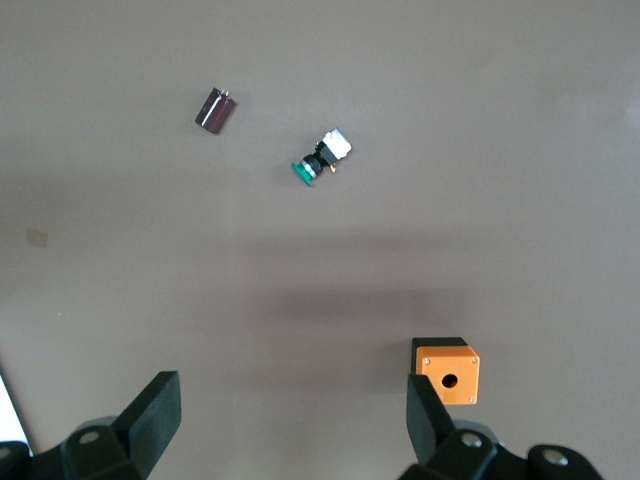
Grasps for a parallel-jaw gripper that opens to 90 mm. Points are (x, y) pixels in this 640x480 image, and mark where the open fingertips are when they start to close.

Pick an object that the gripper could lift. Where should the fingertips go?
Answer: [[309, 142], [338, 176]]

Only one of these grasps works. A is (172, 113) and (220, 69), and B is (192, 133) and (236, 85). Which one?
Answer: B

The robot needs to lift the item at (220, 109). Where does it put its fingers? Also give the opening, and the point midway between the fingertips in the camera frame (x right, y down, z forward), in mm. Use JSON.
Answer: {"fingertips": [[200, 101], [233, 122]], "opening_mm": 51, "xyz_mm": [-139, -171, 510]}

